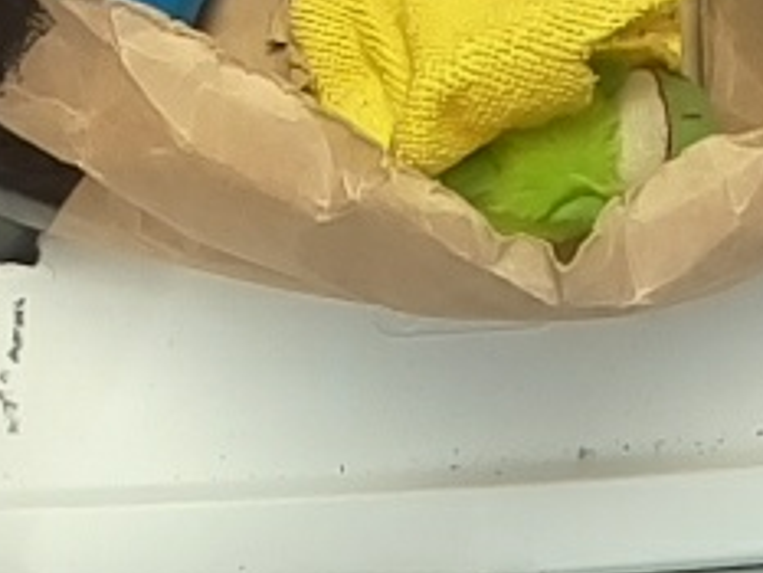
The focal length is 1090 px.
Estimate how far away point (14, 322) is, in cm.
29.0
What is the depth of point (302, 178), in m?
0.16
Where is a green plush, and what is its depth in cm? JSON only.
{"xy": [545, 181], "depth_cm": 25.1}
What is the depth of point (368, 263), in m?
0.17
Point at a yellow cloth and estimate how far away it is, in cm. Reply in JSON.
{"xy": [437, 47], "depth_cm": 23.3}
